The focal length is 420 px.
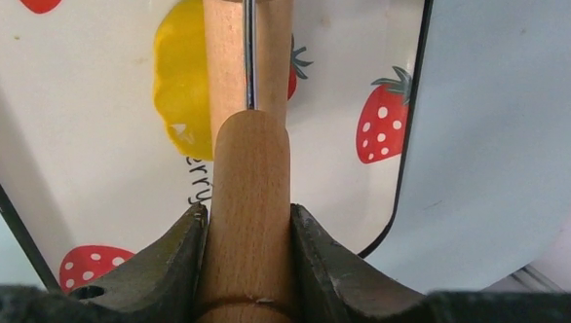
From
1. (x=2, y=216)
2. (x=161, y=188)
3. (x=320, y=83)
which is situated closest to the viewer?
(x=2, y=216)

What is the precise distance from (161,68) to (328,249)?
0.146 metres

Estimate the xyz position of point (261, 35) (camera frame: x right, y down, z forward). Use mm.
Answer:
(-10, -53, 176)

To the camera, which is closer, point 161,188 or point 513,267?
point 161,188

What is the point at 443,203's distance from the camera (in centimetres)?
44.6

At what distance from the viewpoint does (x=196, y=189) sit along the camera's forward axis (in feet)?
0.873

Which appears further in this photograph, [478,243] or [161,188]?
[478,243]

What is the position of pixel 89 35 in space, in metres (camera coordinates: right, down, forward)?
(-0.090, -0.058, 0.185)

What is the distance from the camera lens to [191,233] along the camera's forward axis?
0.111 m

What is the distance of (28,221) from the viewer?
8.41 inches

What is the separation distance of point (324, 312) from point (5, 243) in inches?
8.42

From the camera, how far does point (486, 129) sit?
41.2 cm

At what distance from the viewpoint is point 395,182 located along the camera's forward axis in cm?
36.2

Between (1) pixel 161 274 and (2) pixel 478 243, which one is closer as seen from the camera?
(1) pixel 161 274

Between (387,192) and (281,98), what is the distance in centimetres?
19.7

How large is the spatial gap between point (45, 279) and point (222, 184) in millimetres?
163

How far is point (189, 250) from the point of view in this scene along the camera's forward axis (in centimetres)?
10.4

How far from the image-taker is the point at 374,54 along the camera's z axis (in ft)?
0.928

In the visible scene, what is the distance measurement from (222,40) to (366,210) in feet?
0.796

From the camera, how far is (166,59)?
0.675 ft

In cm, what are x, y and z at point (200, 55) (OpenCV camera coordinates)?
(-4.4, -5.4, 21.1)

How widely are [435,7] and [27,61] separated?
0.824ft

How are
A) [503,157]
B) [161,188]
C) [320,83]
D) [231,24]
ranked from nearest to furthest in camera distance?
1. [231,24]
2. [161,188]
3. [320,83]
4. [503,157]
